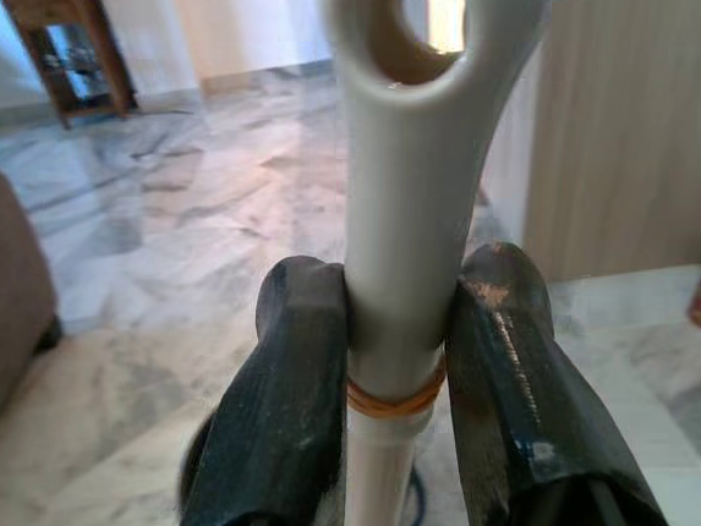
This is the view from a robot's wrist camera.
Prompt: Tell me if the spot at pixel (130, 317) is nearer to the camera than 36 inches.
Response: no

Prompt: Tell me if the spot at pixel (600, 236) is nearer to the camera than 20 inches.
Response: no

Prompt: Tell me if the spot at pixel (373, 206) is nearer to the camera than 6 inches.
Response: yes

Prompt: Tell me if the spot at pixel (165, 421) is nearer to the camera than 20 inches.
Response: no

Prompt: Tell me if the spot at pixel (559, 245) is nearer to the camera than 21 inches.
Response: no

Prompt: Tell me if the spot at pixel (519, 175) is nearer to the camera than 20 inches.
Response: no

